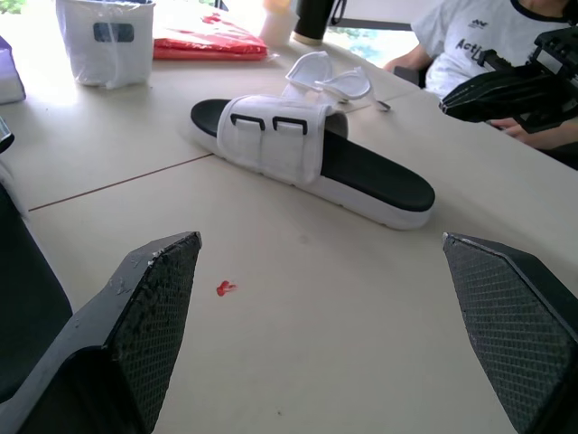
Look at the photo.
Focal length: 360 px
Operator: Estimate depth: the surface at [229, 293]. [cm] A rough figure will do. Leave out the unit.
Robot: 24
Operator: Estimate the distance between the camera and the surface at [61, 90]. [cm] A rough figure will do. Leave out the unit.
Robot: 39
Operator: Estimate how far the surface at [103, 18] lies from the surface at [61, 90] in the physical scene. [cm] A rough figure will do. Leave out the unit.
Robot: 9
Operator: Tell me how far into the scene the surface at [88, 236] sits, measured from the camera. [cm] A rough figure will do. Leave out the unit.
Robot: 25
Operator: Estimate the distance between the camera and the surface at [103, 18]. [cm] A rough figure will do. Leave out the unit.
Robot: 37
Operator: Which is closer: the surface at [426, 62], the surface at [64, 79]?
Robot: surface at [64, 79]
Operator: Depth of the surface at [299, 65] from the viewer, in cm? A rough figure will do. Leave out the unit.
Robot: 42
